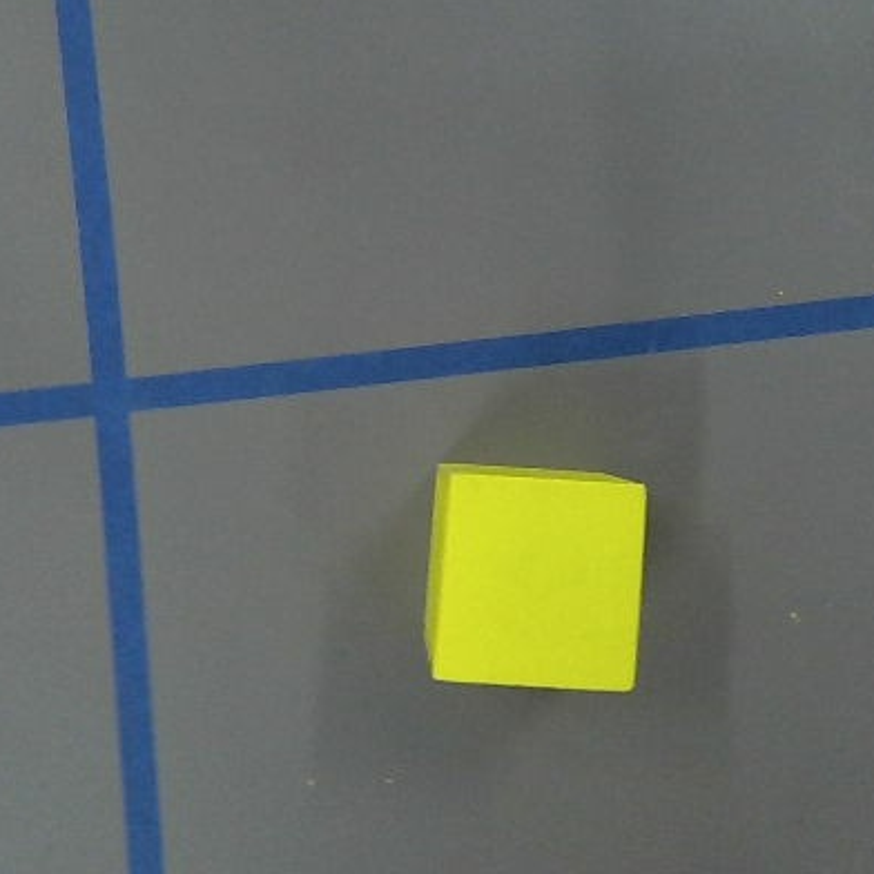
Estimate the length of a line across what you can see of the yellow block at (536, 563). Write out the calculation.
Physical size ≈ 5.2 cm
Endpoints: (528, 686), (543, 470)
Size in pixels = √((543 - 528)² + (686 - 470)²) = 217 px
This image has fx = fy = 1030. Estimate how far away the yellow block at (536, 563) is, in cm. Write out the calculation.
Distance from the camera = focal length · physical size / size in pixels = 1030 · 5.2 / 217 = 24.7 cm
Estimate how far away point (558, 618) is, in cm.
24.9
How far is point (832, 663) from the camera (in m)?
0.302
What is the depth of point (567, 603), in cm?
24.9
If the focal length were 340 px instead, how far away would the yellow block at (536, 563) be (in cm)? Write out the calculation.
Distance from the camera = focal length · physical size / size in pixels = 340 · 5.2 / 217 = 8.1 cm
